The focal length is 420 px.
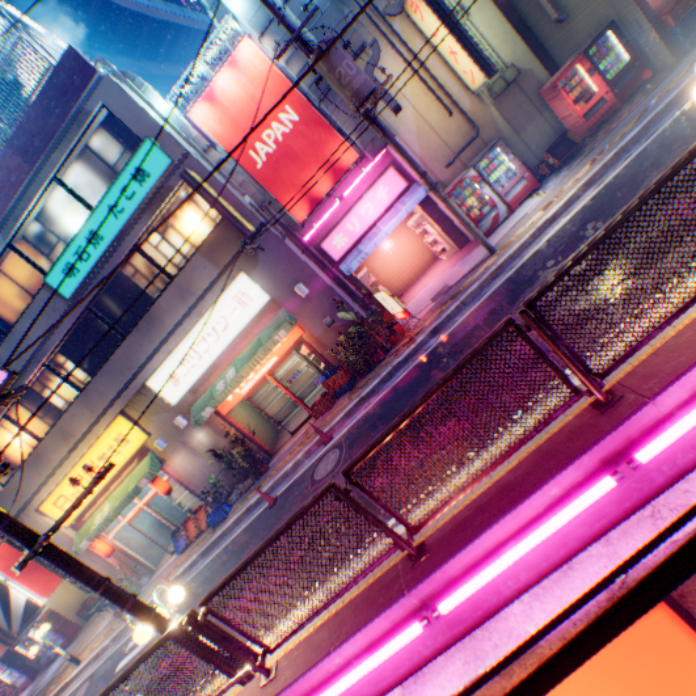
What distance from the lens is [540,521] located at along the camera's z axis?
413 centimetres

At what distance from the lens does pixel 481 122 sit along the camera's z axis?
14.6 metres

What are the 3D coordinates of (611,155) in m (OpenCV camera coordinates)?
(6.87, -5.01, 11.53)

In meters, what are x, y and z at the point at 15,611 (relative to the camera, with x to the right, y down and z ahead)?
(-16.93, 13.40, 20.03)

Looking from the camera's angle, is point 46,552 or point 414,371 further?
point 414,371

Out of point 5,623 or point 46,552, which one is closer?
point 46,552

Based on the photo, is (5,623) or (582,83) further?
(5,623)

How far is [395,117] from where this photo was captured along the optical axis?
14.4 meters

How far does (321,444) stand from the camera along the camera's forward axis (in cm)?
1326

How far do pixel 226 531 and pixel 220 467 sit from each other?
2566 mm

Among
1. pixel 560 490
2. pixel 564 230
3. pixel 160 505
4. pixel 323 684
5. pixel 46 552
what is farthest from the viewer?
pixel 160 505

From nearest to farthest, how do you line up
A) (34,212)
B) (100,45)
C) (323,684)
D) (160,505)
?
(323,684) → (34,212) → (160,505) → (100,45)

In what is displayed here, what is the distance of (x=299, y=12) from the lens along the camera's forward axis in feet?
43.1

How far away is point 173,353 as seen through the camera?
14457mm

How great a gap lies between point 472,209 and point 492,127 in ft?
8.79

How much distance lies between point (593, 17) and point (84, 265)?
1773cm

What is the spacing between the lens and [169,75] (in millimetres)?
37196

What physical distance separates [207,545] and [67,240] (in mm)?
11458

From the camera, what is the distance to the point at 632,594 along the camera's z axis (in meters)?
0.76

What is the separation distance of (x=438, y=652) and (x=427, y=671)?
0.26 metres

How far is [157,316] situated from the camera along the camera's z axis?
45.9 ft

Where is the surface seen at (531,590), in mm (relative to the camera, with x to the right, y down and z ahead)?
(1830, 2442, 4182)

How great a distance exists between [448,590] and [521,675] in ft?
3.08
